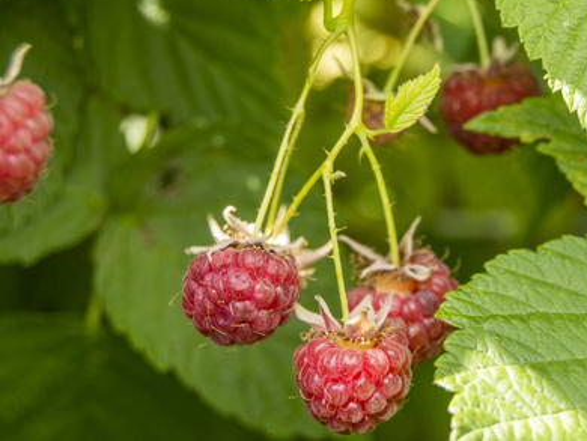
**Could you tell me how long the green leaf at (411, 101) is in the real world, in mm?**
13

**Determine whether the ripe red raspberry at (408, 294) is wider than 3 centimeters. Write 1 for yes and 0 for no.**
0

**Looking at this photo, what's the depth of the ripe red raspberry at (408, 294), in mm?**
229

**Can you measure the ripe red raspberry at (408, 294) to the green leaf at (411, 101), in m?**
0.036

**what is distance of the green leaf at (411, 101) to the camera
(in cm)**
21.2

